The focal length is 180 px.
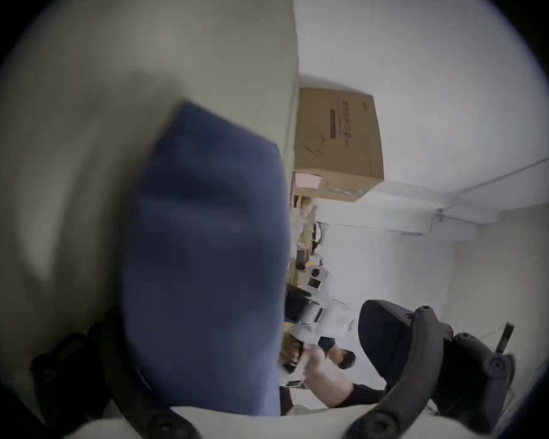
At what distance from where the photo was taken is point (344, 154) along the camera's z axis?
2.722 ft

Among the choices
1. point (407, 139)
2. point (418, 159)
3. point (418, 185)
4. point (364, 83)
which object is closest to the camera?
point (364, 83)

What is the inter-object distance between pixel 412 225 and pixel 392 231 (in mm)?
474

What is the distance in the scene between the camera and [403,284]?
2.557 m

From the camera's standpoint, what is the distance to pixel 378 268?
8.659 feet

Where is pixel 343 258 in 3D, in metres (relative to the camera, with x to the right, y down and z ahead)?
(1.142, 0.630, 2.702)

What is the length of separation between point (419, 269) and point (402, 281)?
0.487m

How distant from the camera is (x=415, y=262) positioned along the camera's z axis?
260.0 centimetres

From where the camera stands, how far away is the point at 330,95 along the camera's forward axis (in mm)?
881

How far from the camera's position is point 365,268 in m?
2.656

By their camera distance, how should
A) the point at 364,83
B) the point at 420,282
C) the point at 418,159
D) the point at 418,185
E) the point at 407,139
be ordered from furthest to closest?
the point at 420,282, the point at 418,185, the point at 418,159, the point at 407,139, the point at 364,83

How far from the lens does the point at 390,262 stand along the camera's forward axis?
8.652 feet

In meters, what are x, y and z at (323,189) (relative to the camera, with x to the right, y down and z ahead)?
(0.315, -0.197, 1.092)

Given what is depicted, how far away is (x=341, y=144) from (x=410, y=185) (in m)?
1.921

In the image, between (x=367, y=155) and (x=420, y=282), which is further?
(x=420, y=282)

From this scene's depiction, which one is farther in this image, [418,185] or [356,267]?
[356,267]

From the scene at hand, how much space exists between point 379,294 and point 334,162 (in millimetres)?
2840

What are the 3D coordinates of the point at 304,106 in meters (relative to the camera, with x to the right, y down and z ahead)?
(0.175, -0.658, 0.879)

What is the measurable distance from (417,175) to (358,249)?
5.040 ft

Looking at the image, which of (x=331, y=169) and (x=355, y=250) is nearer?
(x=331, y=169)

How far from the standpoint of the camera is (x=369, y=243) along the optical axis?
2705 mm

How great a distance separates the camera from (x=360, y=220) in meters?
2.705

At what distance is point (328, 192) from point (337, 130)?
1.415 ft
